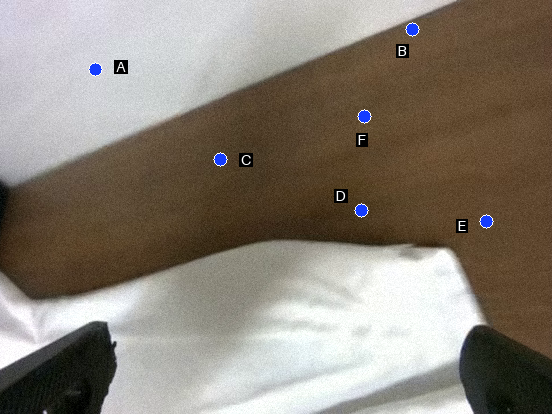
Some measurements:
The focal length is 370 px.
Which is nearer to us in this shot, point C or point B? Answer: The closer one is point B.
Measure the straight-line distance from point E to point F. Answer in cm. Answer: About 12.6 cm apart.
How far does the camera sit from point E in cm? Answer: 23.5 cm.
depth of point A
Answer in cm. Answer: 37.5 cm from the camera.
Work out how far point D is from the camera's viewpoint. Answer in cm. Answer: Roughly 28.2 cm.
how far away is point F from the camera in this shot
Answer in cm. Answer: 30.5 cm, roughly.
